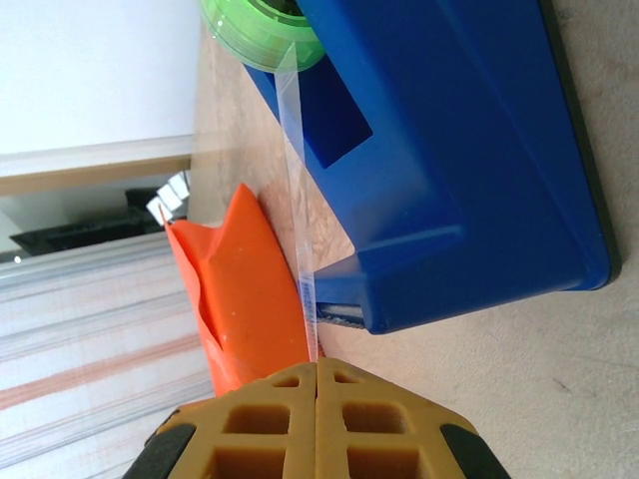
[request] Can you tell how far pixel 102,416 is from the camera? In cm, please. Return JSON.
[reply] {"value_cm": 79.6}
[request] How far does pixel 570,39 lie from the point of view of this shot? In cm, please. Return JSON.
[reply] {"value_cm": 9.7}
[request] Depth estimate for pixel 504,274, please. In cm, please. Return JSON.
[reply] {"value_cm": 8.6}
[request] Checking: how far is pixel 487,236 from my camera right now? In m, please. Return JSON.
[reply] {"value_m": 0.085}
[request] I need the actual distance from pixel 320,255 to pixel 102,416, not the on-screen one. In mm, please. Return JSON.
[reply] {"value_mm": 776}
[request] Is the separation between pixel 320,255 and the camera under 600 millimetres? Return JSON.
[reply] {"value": true}
